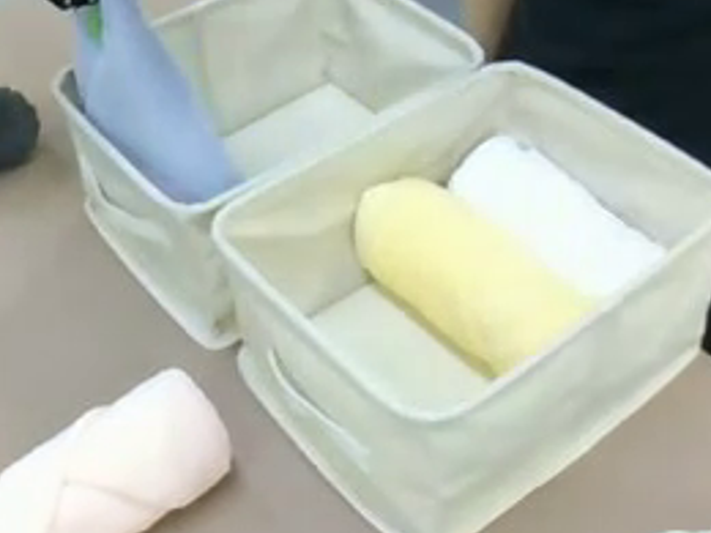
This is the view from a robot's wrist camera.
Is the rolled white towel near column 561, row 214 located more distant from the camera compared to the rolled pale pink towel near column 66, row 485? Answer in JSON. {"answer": true}
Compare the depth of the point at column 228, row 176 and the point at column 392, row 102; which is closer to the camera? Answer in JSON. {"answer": "point at column 228, row 176"}
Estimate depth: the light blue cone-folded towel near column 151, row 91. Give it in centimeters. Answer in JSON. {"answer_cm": 71.1}
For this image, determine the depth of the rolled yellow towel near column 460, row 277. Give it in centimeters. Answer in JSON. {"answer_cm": 67.4}
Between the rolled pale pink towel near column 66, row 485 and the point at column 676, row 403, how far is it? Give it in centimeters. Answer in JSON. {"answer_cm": 41.8}
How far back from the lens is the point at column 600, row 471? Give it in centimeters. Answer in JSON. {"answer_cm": 64.2}
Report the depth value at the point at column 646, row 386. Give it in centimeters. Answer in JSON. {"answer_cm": 66.7}
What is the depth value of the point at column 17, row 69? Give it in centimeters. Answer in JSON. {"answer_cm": 100.7}
